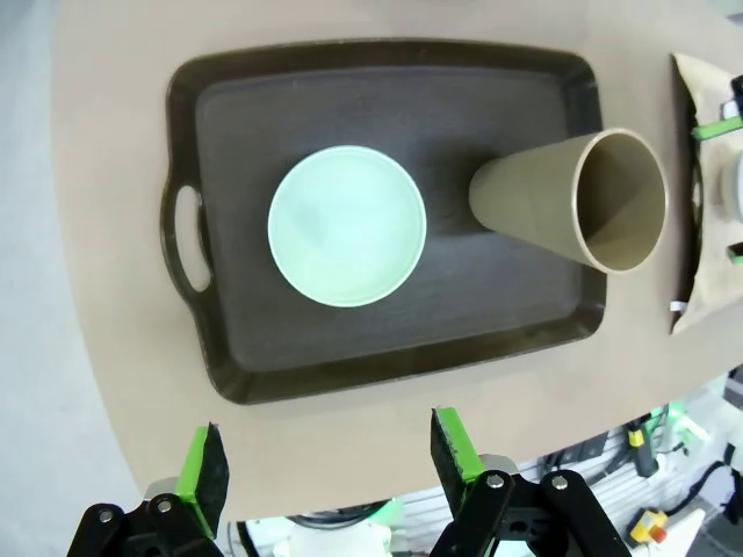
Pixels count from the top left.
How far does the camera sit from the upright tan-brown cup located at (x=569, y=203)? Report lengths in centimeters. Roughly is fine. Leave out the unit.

20

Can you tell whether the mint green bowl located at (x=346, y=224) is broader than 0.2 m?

no

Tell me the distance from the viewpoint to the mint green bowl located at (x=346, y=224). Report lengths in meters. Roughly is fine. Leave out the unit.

0.34

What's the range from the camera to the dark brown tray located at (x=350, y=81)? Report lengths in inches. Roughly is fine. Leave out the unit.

13

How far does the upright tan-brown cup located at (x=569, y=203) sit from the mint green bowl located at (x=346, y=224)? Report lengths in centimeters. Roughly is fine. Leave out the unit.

19

